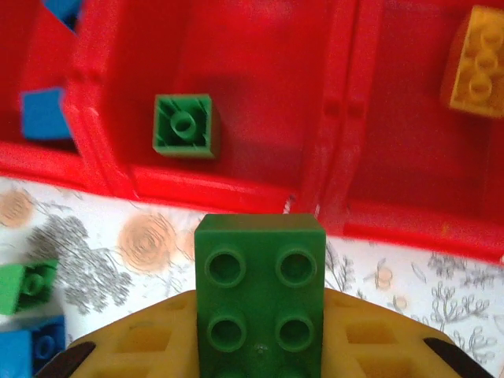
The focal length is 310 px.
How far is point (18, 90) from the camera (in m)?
0.23
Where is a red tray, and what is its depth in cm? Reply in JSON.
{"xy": [417, 175], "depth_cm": 20.2}
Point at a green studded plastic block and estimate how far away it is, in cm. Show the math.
Pixel: (260, 263)
Edges: (197, 296), (323, 296)
Size in pixels = 323 - 197 = 126 px
Real size: about 3.1 cm
Distance = focal length * real size / size in pixels = 310 * 3.1 / 126 = 7.6 cm
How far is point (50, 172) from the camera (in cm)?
18.7
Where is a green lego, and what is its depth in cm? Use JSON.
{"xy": [25, 283], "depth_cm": 19.3}
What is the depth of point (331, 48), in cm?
13.8
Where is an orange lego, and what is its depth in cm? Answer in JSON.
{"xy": [473, 82], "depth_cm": 18.4}
